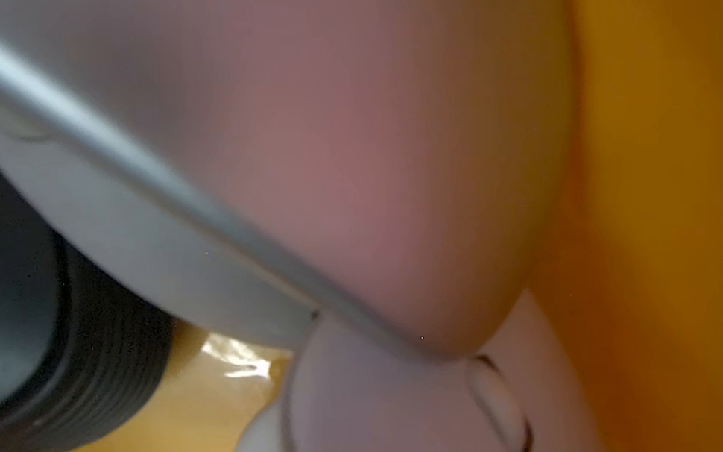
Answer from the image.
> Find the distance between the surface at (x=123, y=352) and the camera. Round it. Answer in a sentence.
In this image, the depth of the surface at (x=123, y=352) is roughly 0.11 m.
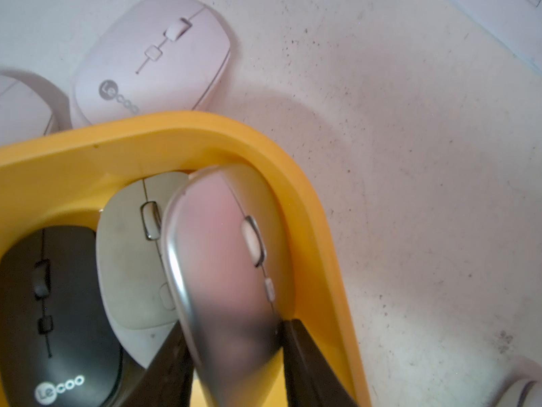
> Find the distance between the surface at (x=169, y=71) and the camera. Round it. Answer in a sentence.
In this image, the depth of the surface at (x=169, y=71) is roughly 0.12 m.
